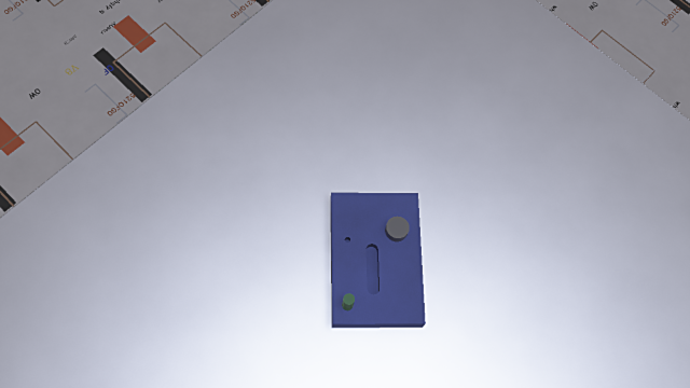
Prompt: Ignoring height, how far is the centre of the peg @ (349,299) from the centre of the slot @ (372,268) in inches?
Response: 1.4

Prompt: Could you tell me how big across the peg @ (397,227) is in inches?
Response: 0.7

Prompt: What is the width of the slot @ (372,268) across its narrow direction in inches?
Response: 0.4

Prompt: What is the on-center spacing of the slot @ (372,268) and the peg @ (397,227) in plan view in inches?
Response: 1.4

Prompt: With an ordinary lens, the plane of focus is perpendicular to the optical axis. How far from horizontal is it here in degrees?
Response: 22

